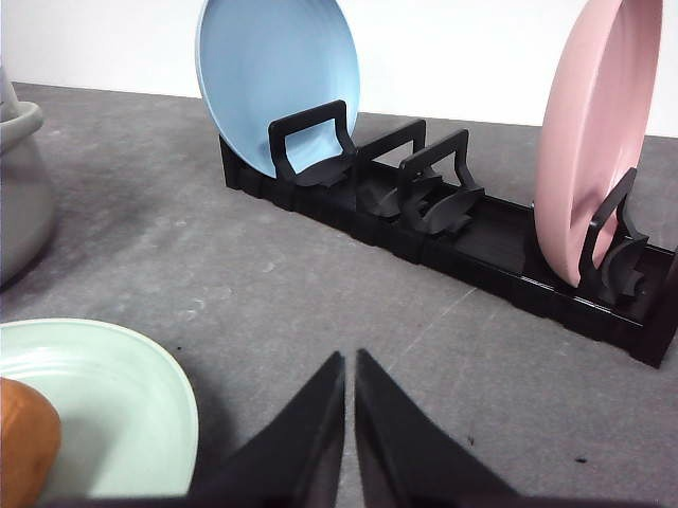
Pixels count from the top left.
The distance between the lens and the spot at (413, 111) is 27.7 inches.
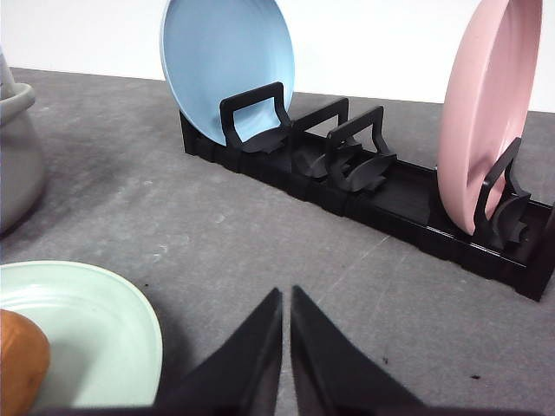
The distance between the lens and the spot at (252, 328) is 3.8 inches.
